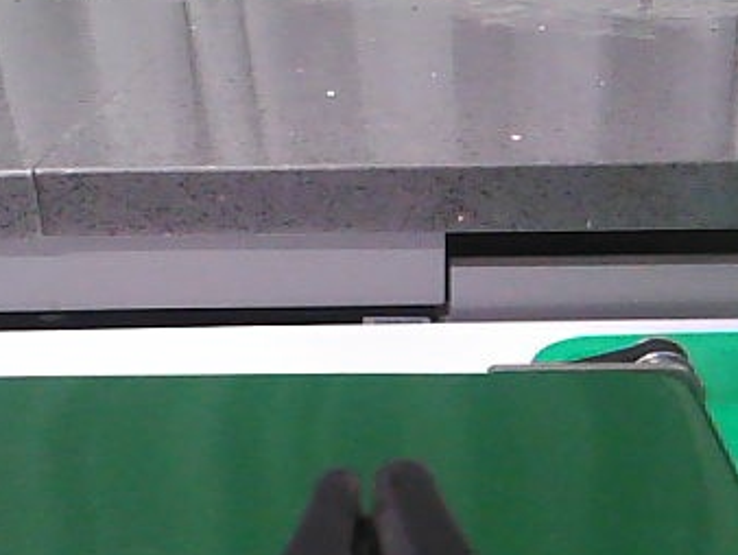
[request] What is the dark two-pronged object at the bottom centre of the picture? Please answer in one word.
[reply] Gripper
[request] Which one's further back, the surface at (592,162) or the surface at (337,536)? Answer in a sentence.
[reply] For the surface at (592,162) versus the surface at (337,536), the deeper object is the surface at (592,162).
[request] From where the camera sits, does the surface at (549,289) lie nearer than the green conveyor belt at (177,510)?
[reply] no
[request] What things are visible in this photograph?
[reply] The photograph shows a speckled grey stone surface, pale panels beneath its edge, a white strip, a green belt-like surface with a metal fitting at its corner, and dark gripper fingers.
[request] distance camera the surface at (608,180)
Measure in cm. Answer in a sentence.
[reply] Judging by eye, the surface at (608,180) is 56.8cm from the camera.
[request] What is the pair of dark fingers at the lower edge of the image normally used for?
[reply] It is normally used for grasping and holding objects.
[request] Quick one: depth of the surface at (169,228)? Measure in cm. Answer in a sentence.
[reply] The estimated depth of the surface at (169,228) from the camera is 58.8cm.
